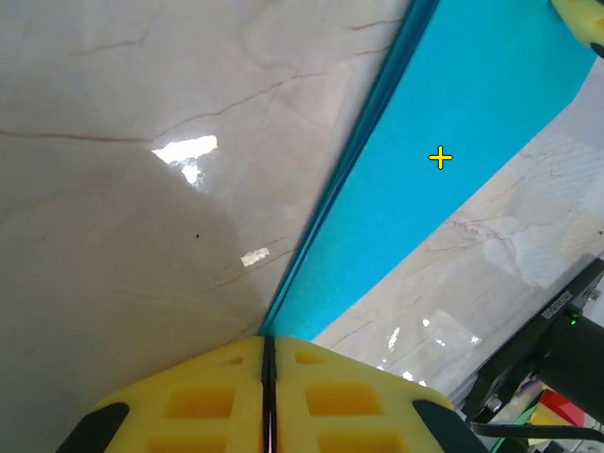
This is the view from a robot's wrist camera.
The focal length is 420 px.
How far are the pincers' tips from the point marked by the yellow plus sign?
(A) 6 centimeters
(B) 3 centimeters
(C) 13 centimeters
(A)

